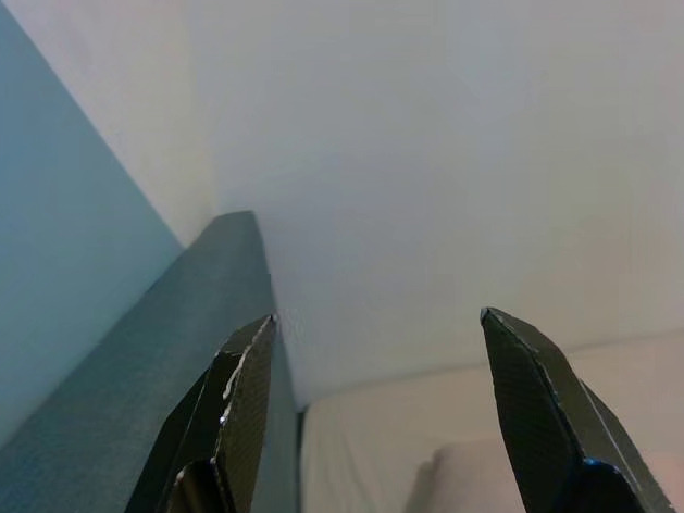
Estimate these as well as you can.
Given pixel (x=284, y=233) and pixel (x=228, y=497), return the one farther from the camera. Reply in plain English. Of pixel (x=284, y=233) and pixel (x=228, y=497), the more distant from the viewpoint is pixel (x=284, y=233).
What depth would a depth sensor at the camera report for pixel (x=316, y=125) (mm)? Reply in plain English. In camera coordinates, pixel (x=316, y=125) has a depth of 844 mm.
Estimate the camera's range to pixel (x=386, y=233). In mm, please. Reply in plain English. Seen from the camera, pixel (x=386, y=233) lies at a depth of 909 mm.
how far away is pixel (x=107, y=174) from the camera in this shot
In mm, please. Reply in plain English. In this image, the depth of pixel (x=107, y=174) is roughly 446 mm.
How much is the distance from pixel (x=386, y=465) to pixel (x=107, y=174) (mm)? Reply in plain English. A string stretched from pixel (x=386, y=465) to pixel (x=107, y=174) would measure 663 mm.
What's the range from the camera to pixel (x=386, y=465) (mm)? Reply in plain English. The range from the camera to pixel (x=386, y=465) is 798 mm.
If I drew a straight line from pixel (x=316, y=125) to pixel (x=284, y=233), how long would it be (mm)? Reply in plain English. In the real scene, pixel (x=316, y=125) and pixel (x=284, y=233) are separated by 221 mm, point to point.
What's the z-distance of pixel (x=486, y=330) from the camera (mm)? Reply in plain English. The camera sees pixel (x=486, y=330) at a depth of 112 mm.
